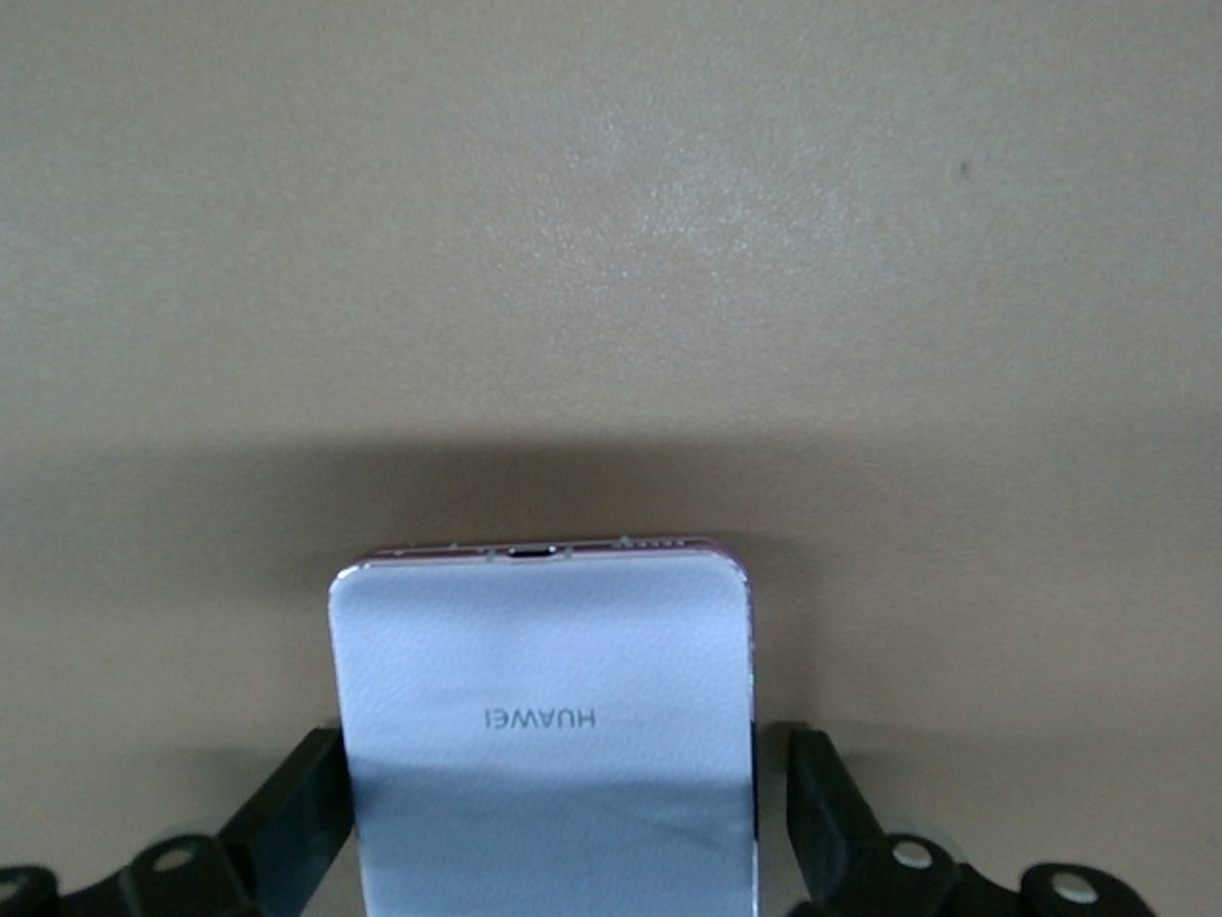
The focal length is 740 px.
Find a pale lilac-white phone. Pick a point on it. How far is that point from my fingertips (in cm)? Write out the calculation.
Where the fingertips would meet: at (570, 746), depth ~ 16.4 cm
Pale lilac-white phone: at (545, 698), depth ~ 12.8 cm
Forward = object depth - fingertip depth = 12.8 - 16.4 = -3.6 cm
Right of the fingertips ~ -0.2 cm
Down from the fingertips ~ -2.2 cm
Straight-line distance = sqrt(forward**2 + right**2 + down**2) = sqrt((-3.6)**2 + (-0.2)**2 + (-2.2)**2) = 4.2 cm
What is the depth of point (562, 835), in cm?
13.1
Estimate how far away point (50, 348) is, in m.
0.138
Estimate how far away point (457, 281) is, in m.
0.135
